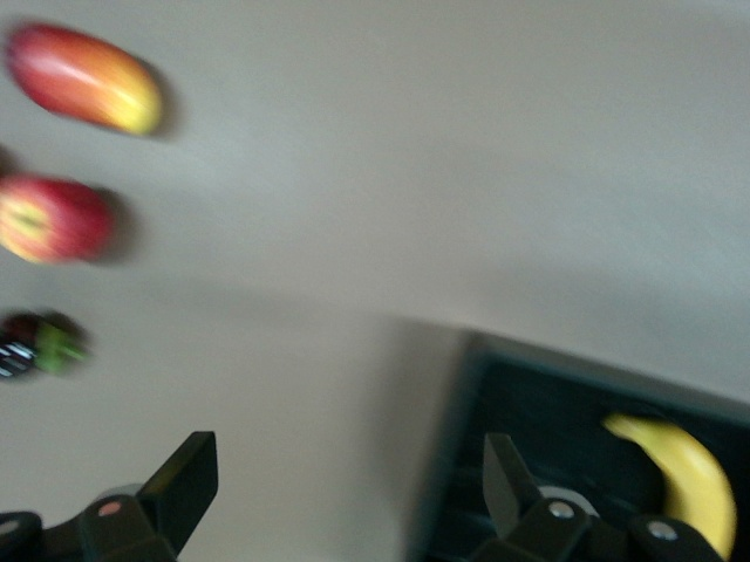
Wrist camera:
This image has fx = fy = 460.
1. Determine if the end effector, advanced 50 cm along its pointing direction, would still be short of the banana seen at (699,500). Answer in JSON.
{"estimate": false}
2. Determine if the end effector, advanced 30 cm along its pointing direction, would still be short of the apple seen at (55,219). Answer in JSON.
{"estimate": false}
3. on the wrist cam picture how far up or down is the apple seen at (55,219) from where the fingers aim
Give it in cm. Answer in JSON. Count down as positive.
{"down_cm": -9.7}
4. Up or down relative to the camera picture to get the arm pointing at the banana seen at (699,500)? Answer in JSON.
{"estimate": "down"}
